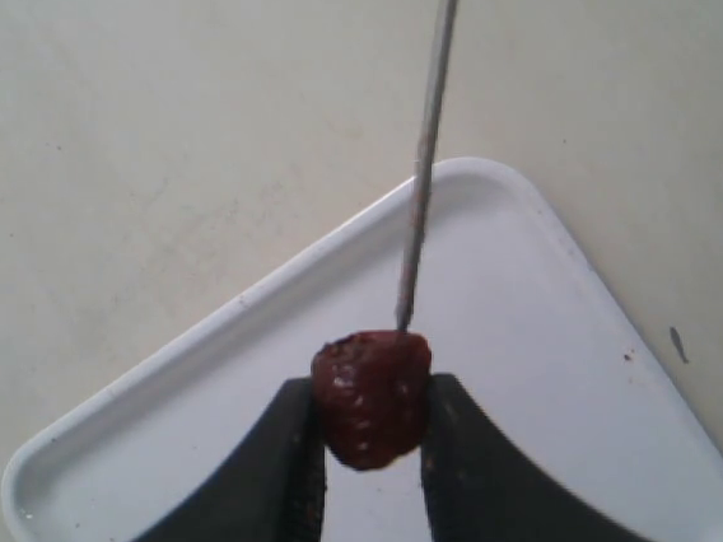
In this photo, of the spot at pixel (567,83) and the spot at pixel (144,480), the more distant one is the spot at pixel (144,480).
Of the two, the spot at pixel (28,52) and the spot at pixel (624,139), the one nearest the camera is the spot at pixel (624,139).
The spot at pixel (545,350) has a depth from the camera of 23.7 cm.
